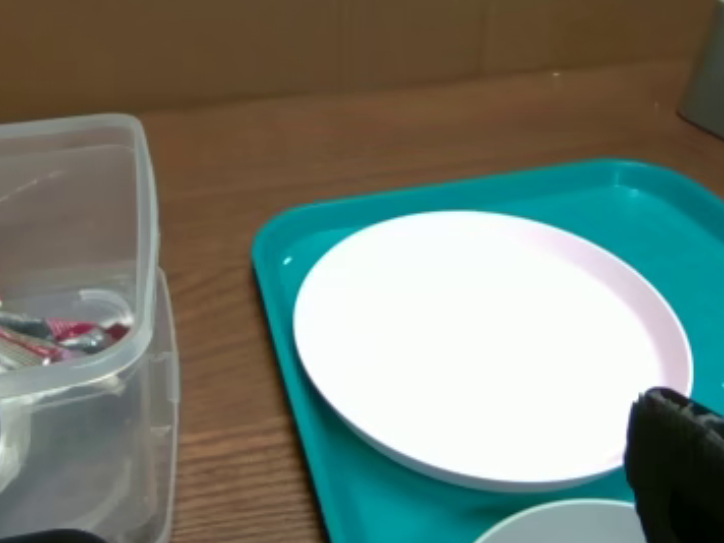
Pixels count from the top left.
<question>If an object at the centre and the plate at <487, 338> were listed from left to right, would the plate at <487, 338> be listed before or after the centre object?</question>
<answer>after</answer>
<question>After a horizontal flip of this frame, like a selfie preview, where would the plate at <487, 338> appear: left or right?</question>
<answer>left</answer>
